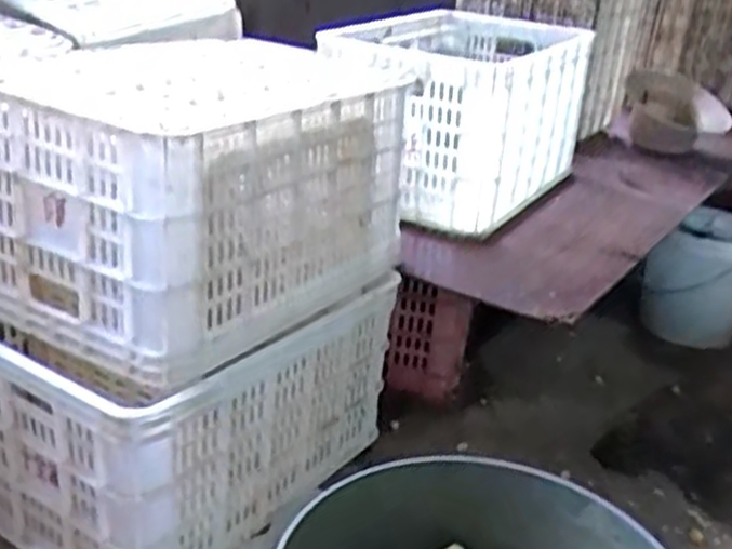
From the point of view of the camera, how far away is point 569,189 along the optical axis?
1692 mm

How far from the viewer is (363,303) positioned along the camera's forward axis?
1212 millimetres

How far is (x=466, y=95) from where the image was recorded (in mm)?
1332

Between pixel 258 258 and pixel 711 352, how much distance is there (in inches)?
48.08

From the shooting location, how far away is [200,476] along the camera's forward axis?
1.019 meters

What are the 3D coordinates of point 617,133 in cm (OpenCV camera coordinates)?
(64.9, -36.4, 216.6)

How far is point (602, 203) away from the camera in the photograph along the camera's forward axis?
5.129 feet

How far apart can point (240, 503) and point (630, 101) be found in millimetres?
1555

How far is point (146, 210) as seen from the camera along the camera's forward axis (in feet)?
2.911

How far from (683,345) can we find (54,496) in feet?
4.360

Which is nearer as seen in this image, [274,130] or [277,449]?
[274,130]

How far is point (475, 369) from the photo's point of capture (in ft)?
5.936

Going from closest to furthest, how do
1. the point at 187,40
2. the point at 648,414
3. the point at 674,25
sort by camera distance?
the point at 187,40, the point at 648,414, the point at 674,25

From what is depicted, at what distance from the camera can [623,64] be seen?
2065 millimetres

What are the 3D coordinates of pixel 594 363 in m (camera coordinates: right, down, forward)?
(0.510, 0.200, 1.883)

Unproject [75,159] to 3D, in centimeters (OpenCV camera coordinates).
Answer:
(-30.7, -12.2, 92.0)

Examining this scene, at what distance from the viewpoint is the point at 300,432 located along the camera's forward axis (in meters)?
1.170

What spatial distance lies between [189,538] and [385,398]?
0.517 m

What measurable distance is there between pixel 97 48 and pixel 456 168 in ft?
1.895

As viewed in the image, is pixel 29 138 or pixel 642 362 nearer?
pixel 29 138

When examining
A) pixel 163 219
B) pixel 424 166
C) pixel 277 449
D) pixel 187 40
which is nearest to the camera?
pixel 163 219

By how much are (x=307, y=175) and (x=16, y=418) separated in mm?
449

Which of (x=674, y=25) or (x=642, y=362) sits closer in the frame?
(x=642, y=362)
